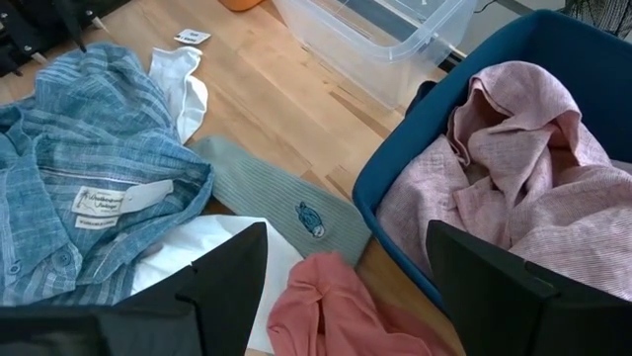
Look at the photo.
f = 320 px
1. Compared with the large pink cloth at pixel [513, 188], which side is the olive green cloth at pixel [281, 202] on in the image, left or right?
Left.
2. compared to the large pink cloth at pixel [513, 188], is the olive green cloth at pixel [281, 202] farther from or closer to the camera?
Farther.
